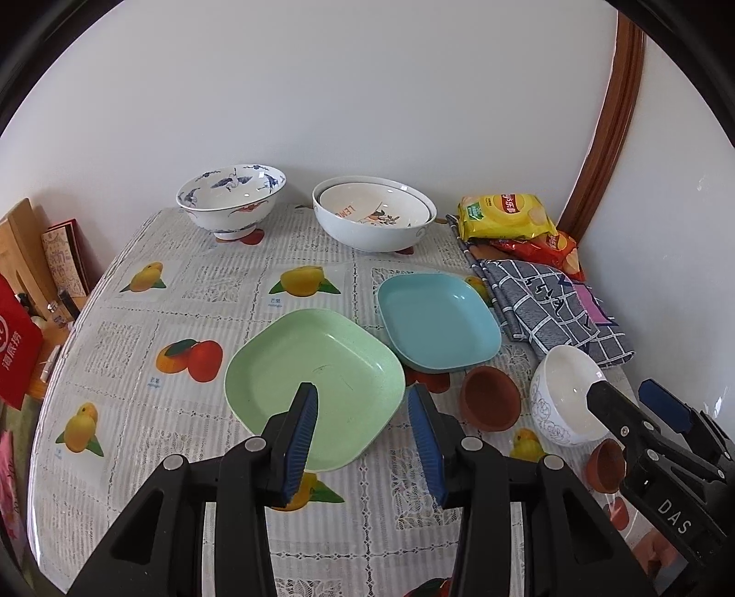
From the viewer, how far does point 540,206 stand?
413 millimetres

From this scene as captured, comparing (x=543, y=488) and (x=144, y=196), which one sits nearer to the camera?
(x=543, y=488)

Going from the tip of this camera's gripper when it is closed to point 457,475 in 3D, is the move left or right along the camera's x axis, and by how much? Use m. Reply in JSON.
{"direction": "right", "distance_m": 0.027}

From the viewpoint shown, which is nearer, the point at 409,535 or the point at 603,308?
the point at 409,535

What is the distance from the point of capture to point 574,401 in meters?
0.273

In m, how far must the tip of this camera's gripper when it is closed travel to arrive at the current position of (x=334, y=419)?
0.128

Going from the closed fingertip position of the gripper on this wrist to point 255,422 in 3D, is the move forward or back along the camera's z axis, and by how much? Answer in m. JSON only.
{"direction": "forward", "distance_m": 0.090}

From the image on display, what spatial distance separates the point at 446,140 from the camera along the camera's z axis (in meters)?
0.447

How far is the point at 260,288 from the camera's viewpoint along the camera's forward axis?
339 millimetres

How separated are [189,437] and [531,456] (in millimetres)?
347

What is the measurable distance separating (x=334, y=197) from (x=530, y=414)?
1.434ft

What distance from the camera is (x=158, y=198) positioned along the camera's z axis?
0.446 metres

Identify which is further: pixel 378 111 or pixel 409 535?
pixel 378 111

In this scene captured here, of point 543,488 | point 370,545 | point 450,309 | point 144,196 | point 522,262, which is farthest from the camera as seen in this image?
point 144,196

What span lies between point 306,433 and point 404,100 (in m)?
0.529

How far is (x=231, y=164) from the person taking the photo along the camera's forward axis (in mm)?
436

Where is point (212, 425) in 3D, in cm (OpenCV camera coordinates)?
(-14.0, 9.9, 22.3)

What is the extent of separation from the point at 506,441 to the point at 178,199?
53.1 centimetres

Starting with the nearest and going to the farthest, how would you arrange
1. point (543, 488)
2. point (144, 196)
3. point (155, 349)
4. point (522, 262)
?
1. point (543, 488)
2. point (155, 349)
3. point (522, 262)
4. point (144, 196)

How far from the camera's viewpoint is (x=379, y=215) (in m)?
0.483

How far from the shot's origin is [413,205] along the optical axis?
0.457 metres

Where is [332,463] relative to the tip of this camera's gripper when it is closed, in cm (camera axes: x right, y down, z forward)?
(-2.4, 8.3, 8.0)

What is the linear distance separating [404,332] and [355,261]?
0.429 ft

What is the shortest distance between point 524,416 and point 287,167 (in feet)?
1.793

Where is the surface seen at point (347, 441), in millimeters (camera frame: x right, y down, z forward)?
(-14, 106, 229)

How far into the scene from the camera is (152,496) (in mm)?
49

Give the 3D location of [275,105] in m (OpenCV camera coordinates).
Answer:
(-0.152, -0.373, 0.372)
